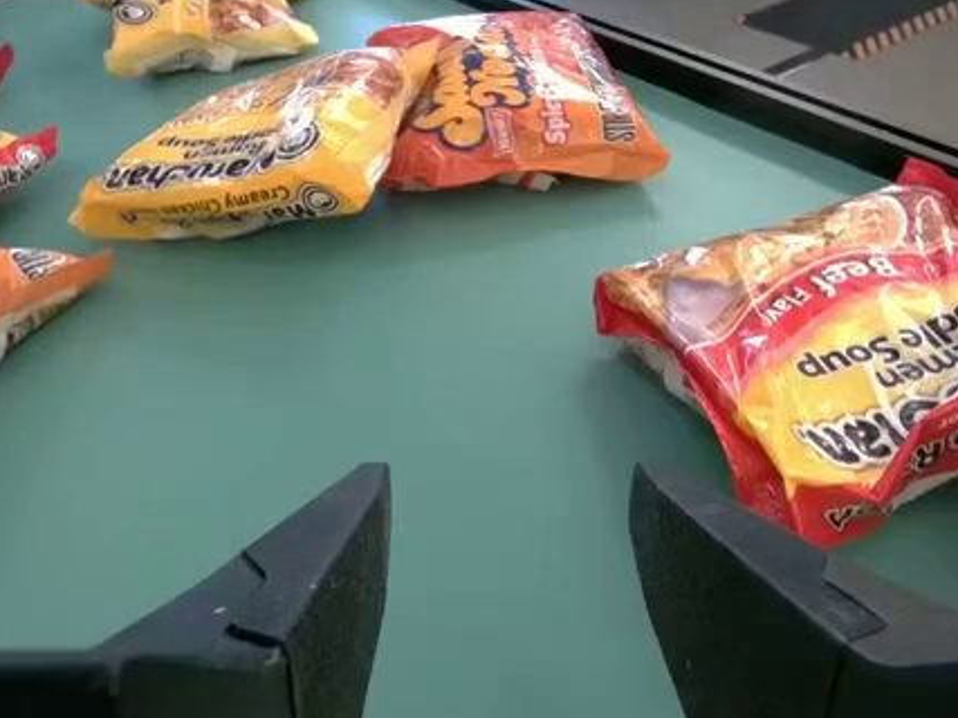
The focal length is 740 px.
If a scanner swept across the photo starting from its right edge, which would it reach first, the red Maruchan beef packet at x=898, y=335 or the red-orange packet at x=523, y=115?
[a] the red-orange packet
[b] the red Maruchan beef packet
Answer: b
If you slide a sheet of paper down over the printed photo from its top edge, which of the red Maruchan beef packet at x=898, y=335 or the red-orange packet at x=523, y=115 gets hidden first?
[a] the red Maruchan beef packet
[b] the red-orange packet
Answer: b
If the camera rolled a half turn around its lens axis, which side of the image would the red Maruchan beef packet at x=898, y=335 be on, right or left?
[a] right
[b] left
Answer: b
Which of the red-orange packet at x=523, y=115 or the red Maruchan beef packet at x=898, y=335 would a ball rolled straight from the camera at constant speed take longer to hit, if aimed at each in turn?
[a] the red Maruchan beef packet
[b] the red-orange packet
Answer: b
